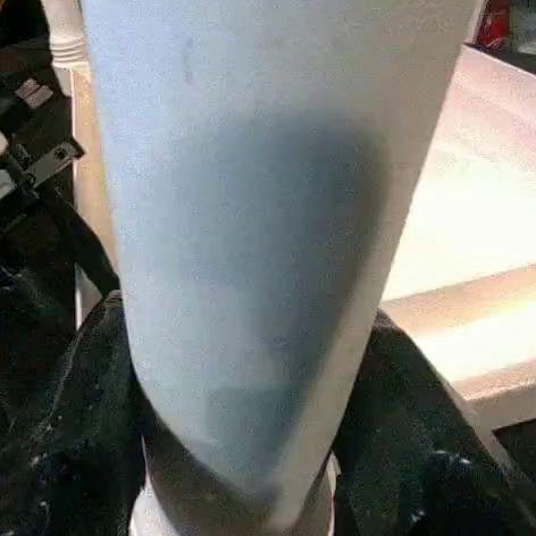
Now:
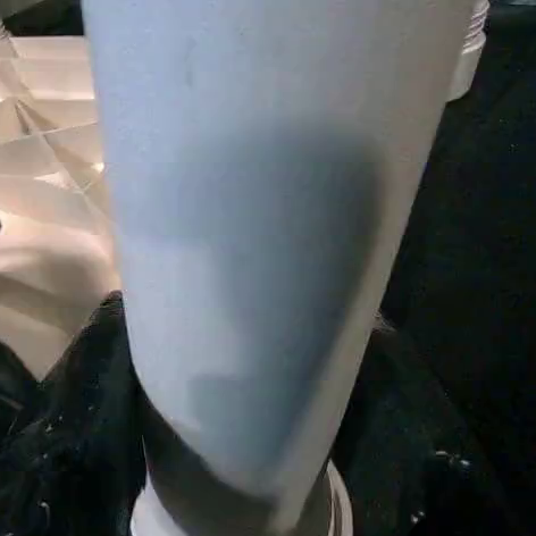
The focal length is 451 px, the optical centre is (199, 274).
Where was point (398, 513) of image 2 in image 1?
on the gripper
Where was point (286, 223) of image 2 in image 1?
moved
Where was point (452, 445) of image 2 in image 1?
on the gripper
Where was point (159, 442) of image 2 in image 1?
on the gripper
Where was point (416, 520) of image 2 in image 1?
on the gripper
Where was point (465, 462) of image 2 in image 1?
on the gripper
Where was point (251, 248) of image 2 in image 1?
moved
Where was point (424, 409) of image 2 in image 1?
on the gripper
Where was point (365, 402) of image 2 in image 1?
on the gripper
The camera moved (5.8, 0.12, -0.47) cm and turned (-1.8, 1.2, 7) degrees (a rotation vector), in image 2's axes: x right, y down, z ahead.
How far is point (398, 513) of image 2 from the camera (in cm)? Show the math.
Same point in image 1: it moves with the camera, so can't triangulate
Depth ≈ 6.4 cm
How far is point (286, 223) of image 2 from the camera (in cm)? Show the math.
Same point in image 1: it moved, so can't triangulate
Depth ≈ 4.8 cm
